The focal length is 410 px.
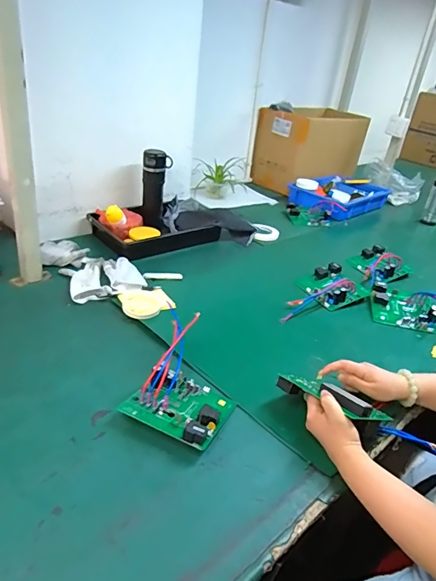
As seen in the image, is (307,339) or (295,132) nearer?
(307,339)

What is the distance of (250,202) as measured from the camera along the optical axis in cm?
172.7

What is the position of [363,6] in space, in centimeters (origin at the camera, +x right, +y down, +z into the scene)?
(71.0, -138.3, 200.3)

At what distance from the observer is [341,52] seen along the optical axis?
2088 millimetres

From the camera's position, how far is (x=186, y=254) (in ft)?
4.011

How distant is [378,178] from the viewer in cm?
216.4

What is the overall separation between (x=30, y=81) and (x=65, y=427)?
2.593 feet

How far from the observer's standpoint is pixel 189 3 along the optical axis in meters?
1.226

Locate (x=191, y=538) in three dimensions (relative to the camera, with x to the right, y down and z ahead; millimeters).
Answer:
(-34, 315, 523)

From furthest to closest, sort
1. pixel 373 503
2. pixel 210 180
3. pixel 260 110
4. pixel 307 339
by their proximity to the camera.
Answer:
1. pixel 260 110
2. pixel 210 180
3. pixel 307 339
4. pixel 373 503

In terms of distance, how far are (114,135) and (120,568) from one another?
112.4 centimetres

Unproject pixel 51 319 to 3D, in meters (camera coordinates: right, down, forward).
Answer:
(-0.359, 0.063, 0.889)

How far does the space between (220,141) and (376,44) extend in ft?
3.266

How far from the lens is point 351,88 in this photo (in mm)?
2193

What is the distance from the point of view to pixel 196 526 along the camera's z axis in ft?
1.763

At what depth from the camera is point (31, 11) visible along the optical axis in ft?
2.818

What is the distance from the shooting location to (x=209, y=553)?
509 millimetres

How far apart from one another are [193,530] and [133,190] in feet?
3.562

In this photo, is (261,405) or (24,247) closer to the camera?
(261,405)

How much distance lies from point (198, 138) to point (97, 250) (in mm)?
746

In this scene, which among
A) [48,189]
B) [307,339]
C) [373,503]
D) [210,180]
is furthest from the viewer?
[210,180]

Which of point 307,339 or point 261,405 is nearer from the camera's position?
point 261,405

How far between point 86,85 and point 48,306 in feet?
1.992
